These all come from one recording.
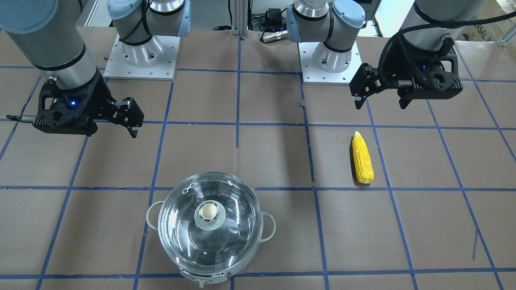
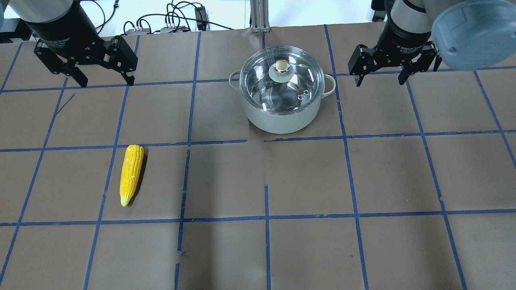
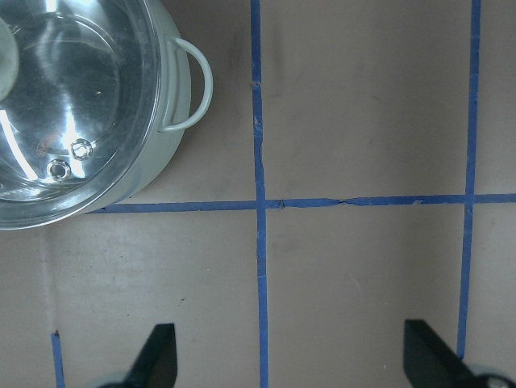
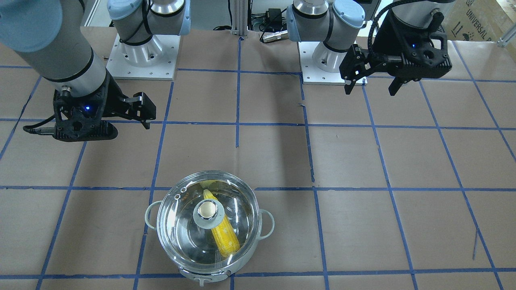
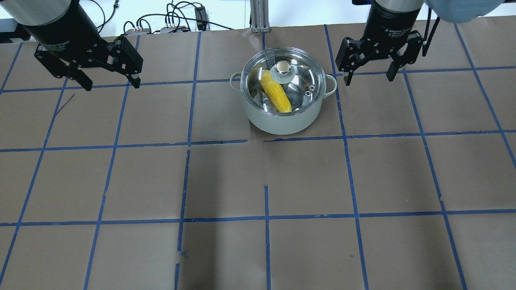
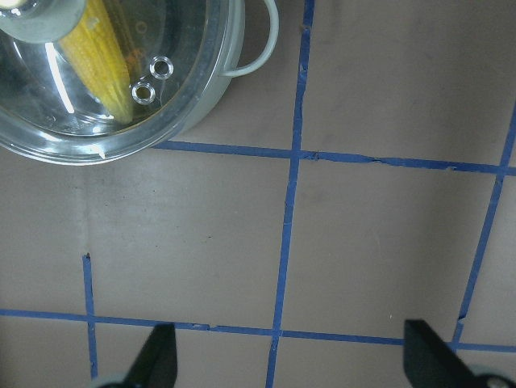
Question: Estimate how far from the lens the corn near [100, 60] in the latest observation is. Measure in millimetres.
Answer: 315

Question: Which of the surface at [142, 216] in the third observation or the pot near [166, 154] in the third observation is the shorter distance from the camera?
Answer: pot near [166, 154] in the third observation

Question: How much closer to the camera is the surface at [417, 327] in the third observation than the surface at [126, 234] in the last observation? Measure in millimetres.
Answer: 325

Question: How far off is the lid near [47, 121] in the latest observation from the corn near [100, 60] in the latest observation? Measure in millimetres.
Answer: 66

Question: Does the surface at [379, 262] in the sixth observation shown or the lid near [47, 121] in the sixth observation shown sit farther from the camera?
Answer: surface at [379, 262] in the sixth observation shown

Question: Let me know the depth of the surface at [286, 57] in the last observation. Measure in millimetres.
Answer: 398

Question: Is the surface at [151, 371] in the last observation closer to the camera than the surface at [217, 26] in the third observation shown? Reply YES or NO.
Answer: YES

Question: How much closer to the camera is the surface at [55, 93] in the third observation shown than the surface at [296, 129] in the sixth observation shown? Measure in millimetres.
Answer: 57

